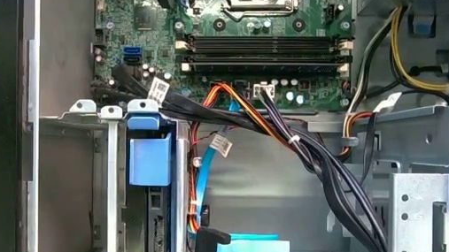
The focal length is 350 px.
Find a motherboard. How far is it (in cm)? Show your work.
Location: (246, 10)
Edges: (96, 22), (352, 22)
Size in the image = 352 - 96 = 256 px
Physical size ≈ 24.5 cm
Depth = focal length * physical size / size in the image = 350 * 24.5 / 256 = 33.5 cm
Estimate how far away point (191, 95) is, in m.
0.34
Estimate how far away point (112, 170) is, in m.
0.20
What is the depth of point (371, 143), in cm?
26.4
